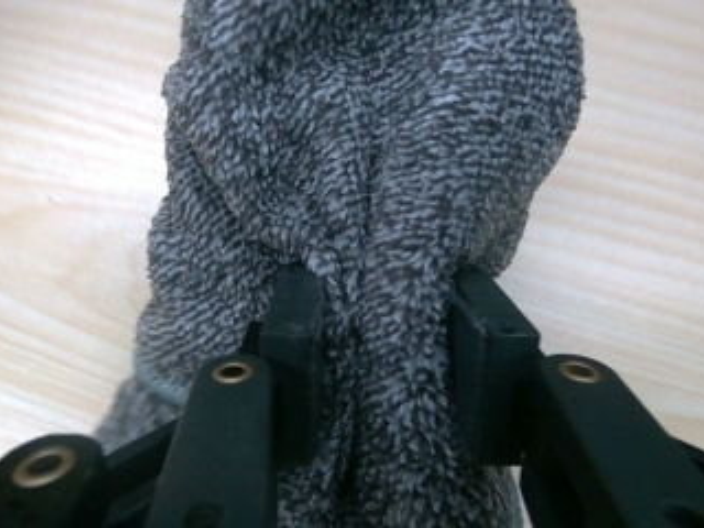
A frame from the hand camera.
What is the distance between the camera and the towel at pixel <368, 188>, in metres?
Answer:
About 0.089m from the camera.
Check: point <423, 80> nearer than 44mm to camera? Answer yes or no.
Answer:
No
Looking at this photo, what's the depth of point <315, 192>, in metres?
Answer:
Around 0.089m.
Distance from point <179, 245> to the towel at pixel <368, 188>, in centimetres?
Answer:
3.7cm or so.
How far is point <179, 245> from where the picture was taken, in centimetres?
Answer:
Roughly 9.0cm from the viewpoint.
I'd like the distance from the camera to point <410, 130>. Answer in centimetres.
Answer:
I'd estimate 8.4cm.
